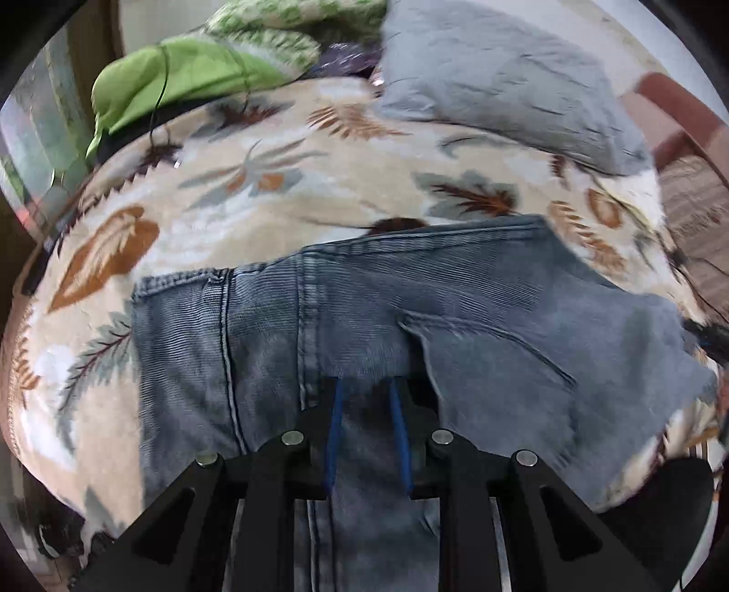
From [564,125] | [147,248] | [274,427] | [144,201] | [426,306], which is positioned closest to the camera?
[274,427]

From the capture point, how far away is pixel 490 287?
161 millimetres

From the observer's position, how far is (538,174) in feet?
1.144

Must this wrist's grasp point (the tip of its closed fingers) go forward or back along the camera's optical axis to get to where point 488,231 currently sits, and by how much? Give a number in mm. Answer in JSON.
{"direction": "forward", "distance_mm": 38}

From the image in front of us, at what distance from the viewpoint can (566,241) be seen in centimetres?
27.0

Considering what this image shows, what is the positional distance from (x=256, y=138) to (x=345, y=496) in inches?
15.64

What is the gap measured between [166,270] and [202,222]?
56 millimetres

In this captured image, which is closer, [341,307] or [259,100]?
[341,307]

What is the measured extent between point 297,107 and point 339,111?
7.3 cm

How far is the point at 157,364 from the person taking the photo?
0.128 metres

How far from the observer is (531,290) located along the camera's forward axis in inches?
6.56

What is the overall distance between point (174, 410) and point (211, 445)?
0.099 feet

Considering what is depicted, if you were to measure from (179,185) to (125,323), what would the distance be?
0.590 feet

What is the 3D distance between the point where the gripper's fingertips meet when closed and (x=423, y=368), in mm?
33

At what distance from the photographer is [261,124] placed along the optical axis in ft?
1.074

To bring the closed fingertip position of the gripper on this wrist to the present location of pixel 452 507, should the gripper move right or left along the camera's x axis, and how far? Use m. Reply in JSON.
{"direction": "right", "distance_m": 0.021}

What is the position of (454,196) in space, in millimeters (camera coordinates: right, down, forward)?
(98, -125, 272)

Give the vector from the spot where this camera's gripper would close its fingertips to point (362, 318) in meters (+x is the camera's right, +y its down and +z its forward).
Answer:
(0.000, -0.032, 0.012)

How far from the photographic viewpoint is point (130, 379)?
0.139 meters

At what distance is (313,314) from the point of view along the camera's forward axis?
0.138 metres

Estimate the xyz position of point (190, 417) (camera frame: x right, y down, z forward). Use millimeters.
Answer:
(-93, 56, 123)

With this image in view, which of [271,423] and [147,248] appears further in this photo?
[147,248]

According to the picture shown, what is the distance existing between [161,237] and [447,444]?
267 millimetres

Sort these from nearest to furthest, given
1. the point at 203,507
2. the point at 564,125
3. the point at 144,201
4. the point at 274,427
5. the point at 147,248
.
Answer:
the point at 203,507
the point at 274,427
the point at 147,248
the point at 144,201
the point at 564,125

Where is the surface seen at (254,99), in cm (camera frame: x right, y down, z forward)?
(-18.5, -36.6, 34.6)

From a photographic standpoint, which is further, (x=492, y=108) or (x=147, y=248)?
(x=492, y=108)

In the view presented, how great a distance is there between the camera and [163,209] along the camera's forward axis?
220 mm
